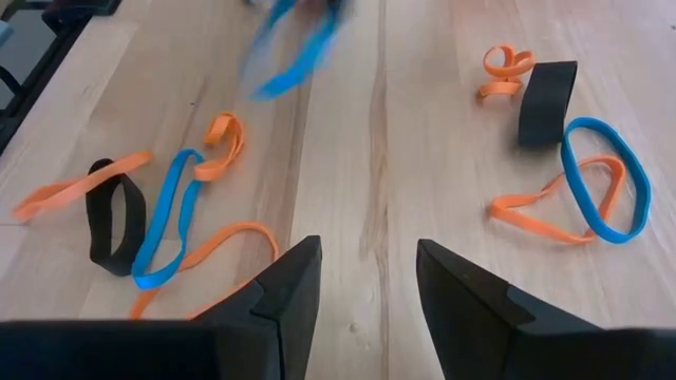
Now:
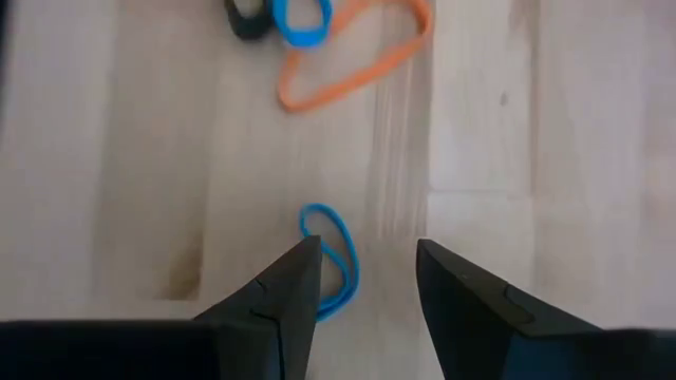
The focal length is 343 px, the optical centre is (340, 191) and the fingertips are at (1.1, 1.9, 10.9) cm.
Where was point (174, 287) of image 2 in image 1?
out of view
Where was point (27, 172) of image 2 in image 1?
out of view
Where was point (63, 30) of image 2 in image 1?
out of view
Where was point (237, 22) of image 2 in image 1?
[101, 258]
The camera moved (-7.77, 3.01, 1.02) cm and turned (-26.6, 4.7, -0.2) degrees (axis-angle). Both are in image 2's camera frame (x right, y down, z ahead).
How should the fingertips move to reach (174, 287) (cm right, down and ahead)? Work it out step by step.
Match in image 1: out of view, so can't triangulate
Depth by eye ≈ 14.1 cm
Right of the camera = (x - centre x) × depth / focal length = (174 - 340) × 14.1 / 343 = -6.8 cm
Down from the camera = (y - centre y) × depth / focal length = (287 - 191) × 14.1 / 343 = 3.9 cm
From the fingertips = (right, down, depth) - fingertips = (-6.8, 3.9, 14.1) - (1.1, 1.9, 10.9) = (-7.9, 2.0, 3.2) cm
Would closing now pinch that exact spot? no
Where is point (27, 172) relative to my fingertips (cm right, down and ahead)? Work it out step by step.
Match in image 1: out of view, so can't triangulate
Depth by eye ≈ 14.3 cm
Right of the camera ≈ -13.2 cm
Down from the camera ≈ -0.8 cm
From the fingertips = (right, down, depth) - fingertips = (-13.2, -0.8, 14.3) - (1.1, 1.9, 10.9) = (-14.3, -2.7, 3.4) cm
Would closing now pinch that exact spot? no
